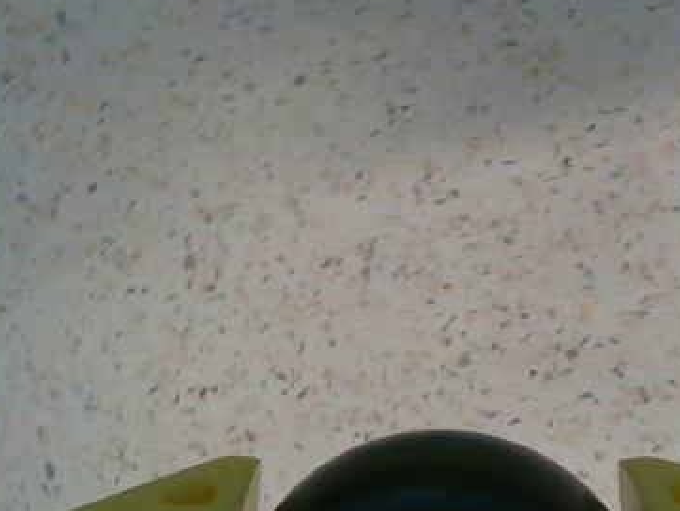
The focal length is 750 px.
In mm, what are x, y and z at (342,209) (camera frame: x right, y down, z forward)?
(1, -13, 209)

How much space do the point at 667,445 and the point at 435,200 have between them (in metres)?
0.09

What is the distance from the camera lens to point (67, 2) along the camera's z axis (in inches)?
9.14

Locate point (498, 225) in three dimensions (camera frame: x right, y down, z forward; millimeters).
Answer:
(42, -8, 195)

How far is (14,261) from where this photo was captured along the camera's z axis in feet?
0.81

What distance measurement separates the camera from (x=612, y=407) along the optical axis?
0.623 feet

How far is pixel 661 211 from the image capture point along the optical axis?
0.18 meters

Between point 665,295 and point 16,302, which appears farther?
point 16,302

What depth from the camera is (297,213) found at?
21.4cm

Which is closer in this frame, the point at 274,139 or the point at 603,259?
the point at 603,259

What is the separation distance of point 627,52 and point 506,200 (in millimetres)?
49

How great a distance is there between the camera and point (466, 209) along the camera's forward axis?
0.20 meters

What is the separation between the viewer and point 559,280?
19.1 cm

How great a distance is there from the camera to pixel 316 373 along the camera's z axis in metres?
0.22

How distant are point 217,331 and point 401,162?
0.246 feet

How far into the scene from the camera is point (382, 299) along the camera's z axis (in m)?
0.21

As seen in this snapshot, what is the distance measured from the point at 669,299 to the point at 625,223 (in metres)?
0.02

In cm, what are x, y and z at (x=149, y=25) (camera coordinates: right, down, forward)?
(-5.6, -6.8, 22.4)

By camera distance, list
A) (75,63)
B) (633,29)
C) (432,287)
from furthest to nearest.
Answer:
(75,63) → (432,287) → (633,29)

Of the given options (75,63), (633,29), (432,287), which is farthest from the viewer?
(75,63)

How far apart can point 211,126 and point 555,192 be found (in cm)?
10.0

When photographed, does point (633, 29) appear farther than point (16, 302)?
No

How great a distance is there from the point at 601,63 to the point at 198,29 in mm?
114
